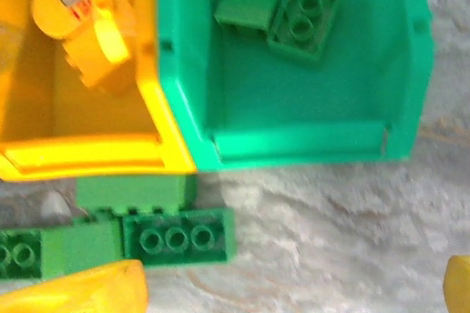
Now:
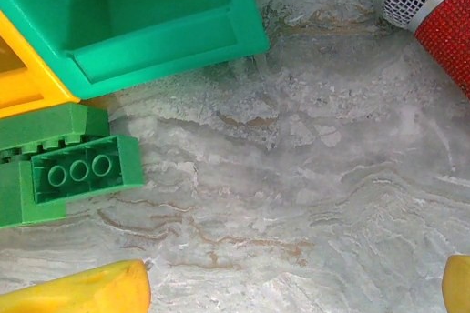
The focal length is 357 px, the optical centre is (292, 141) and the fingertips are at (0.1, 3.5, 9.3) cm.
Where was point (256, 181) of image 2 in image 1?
[359, 271]
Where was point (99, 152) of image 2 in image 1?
[201, 224]
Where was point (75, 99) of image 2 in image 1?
[194, 171]
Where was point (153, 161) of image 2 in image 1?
[253, 232]
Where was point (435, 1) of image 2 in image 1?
out of view
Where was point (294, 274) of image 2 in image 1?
out of view
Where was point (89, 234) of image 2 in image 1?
[174, 293]
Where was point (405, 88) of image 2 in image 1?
out of view
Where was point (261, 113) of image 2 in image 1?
[373, 206]
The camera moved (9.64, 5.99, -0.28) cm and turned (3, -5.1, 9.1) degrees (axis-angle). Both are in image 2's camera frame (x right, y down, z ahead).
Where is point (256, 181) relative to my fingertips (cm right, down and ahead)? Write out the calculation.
In image 1: (359, 271)
Lens distortion: small
With the camera's turn undone = (359, 271) rotated by (-3, 5.1, -9.1) degrees = (416, 280)
Disparity in x = 416 − 256 = 160 px
Pixels from centre = 416 − 292 = 124 px
Depth = (focal length × move right − pixels from centre × move ahead) / disparity = (357 × 9.64 − 124 × (-0.28)) / 160 = (3441.48 − (-34.72)) / 160 = 3476.2 / 160 = 21.7 cm
Right of the camera = (x − centre x) × depth / focal length = (256 − 292) × 21.7 / 357 = -2.2 cm
Down from the camera = (y − centre y) × depth / focal length = (181 − 141) × 21.7 / 357 = 2.4 cm
From the fingertips = (right, down, depth) − fingertips = (-2.2, 2.4, 21.7) − (0.1, 3.5, 9.3) = (-2.3, -1.1, 12.4) cm
Would the fingertips close on that exact spot? no
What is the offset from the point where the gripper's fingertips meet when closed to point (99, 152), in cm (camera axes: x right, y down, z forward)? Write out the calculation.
In image 1: (201, 224)
Lens distortion: small
With the camera's turn undone = (201, 224) rotated by (-3, 5.1, -9.1) degrees = (249, 253)
Disparity in x = 249 − 99 = 150 px
Pixels from centre = 249 − 292 = -43 px
Depth = (focal length × move right − pixels from centre × move ahead) / disparity = (357 × 9.64 − (-43) × (-0.28)) / 150 = (3441.48 − 12.04) / 150 = 3429.44 / 150 = 22.9 cm
Right of the camera = (x − centre x) × depth / focal length = (99 − 292) × 22.9 / 357 = -12.4 cm
Down from the camera = (y − centre y) × depth / focal length = (152 − 141) × 22.9 / 357 = 0.7 cm
From the fingertips = (right, down, depth) − fingertips = (-12.4, 0.7, 22.9) − (0.1, 3.5, 9.3) = (-12.5, -2.8, 13.6) cm
Would the fingertips close on that exact spot? no
